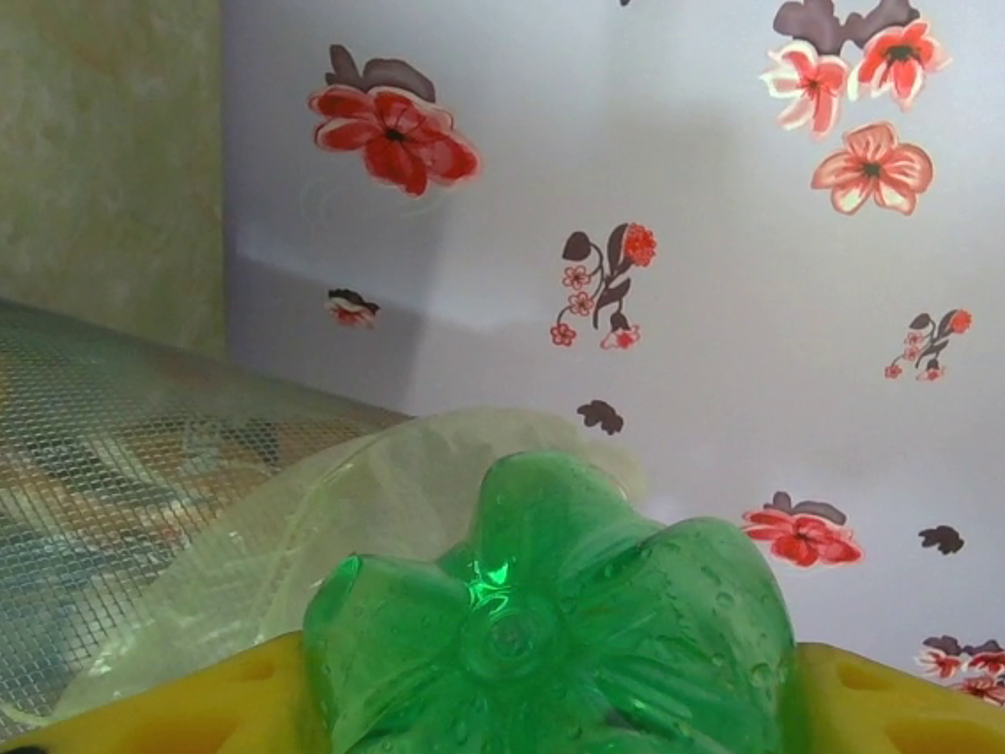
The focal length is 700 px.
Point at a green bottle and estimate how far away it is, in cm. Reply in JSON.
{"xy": [575, 680], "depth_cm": 7.4}
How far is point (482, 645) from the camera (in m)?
0.08
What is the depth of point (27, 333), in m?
0.30
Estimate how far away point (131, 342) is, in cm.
31.2
